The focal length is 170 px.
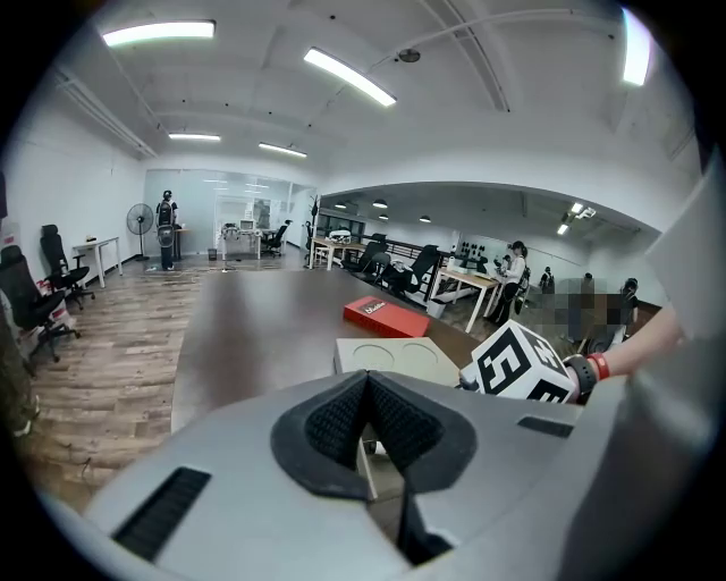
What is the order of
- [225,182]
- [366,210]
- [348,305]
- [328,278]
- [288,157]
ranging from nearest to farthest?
[348,305]
[328,278]
[225,182]
[288,157]
[366,210]

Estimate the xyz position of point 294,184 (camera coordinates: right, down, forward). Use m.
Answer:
(-2.051, -3.159, 4.389)

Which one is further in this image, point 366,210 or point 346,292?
point 366,210

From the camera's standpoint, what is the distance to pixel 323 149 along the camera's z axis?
13.710 ft

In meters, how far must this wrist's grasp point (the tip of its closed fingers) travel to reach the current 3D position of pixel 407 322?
0.421

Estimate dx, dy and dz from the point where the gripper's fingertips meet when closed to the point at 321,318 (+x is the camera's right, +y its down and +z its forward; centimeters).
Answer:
(-13.8, 3.1, 40.5)

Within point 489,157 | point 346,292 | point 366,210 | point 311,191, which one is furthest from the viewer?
point 366,210

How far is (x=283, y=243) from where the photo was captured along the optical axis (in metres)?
5.061

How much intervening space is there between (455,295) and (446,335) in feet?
10.551

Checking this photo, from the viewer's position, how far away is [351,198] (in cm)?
561.0

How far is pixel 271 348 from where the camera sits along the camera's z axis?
1.119 feet

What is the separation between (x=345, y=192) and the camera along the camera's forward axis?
4.207 meters

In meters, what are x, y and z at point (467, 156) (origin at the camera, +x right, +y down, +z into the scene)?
(1.513, -1.963, 1.873)

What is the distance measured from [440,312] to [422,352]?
2314mm

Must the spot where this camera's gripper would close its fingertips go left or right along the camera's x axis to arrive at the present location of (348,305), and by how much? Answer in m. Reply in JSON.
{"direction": "left", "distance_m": 0.056}

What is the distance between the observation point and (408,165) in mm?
2632

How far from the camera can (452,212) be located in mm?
4442

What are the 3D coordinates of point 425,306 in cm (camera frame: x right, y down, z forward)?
(102.5, 26.6, 271.6)

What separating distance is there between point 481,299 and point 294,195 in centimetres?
558.1

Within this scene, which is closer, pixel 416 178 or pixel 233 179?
pixel 416 178

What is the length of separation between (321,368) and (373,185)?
387.3 cm

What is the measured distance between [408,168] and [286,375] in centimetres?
346.7

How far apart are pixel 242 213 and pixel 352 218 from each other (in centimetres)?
348.4

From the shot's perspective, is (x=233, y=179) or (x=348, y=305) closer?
(x=348, y=305)

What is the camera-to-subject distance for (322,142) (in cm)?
370.3

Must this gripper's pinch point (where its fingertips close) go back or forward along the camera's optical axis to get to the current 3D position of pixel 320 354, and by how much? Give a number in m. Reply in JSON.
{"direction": "forward", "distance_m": 0.253}

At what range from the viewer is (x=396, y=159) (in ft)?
9.180
